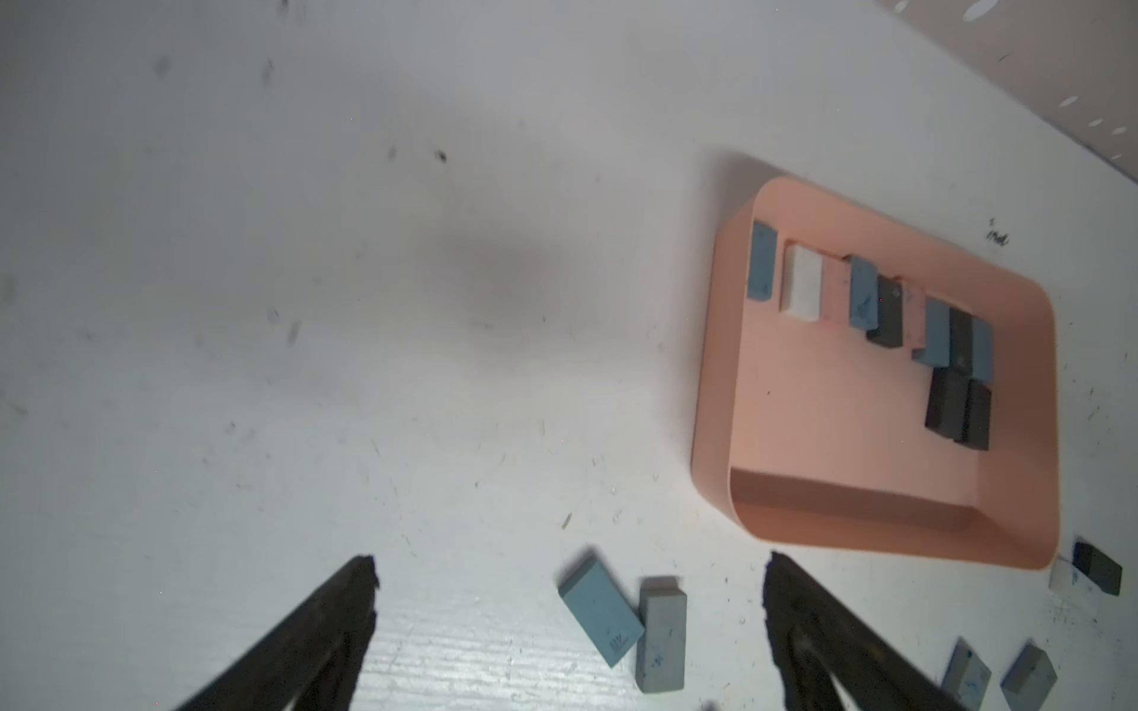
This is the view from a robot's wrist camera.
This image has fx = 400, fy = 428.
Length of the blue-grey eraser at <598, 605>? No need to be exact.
Looks like 5 cm.
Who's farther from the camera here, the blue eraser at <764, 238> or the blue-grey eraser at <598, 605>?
It would be the blue eraser.
